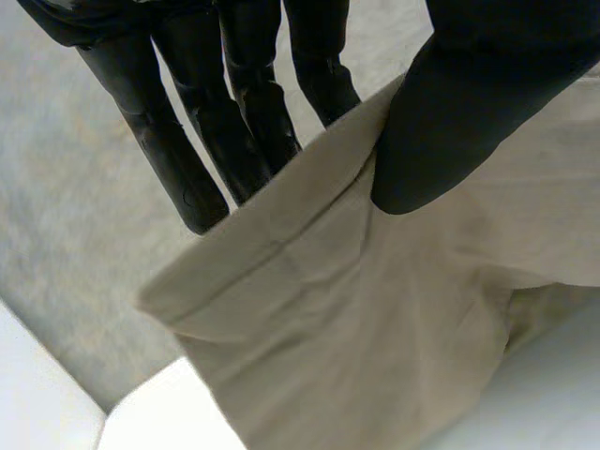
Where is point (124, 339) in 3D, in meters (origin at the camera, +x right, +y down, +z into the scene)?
(-0.331, 0.209, 0.684)

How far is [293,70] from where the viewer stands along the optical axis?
714 millimetres

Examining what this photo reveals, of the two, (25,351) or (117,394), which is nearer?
(25,351)

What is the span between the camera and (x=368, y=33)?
2.466ft

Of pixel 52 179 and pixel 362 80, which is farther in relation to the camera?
pixel 362 80

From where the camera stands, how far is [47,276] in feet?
2.072

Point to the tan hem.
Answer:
(309, 282)

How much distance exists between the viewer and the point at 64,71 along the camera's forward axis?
59.8cm

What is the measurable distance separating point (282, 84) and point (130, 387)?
2.138 ft

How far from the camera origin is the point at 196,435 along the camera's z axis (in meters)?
0.490

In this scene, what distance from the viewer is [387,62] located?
0.772 meters

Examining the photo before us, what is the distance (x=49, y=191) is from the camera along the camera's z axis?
0.615 m

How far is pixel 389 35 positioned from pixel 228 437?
30.90 inches

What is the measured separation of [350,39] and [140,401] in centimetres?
79.5

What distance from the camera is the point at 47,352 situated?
2.096ft

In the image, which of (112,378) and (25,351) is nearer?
(25,351)

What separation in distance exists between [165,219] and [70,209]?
6.11 inches

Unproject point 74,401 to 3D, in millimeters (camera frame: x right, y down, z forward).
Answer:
(-383, 294, 616)
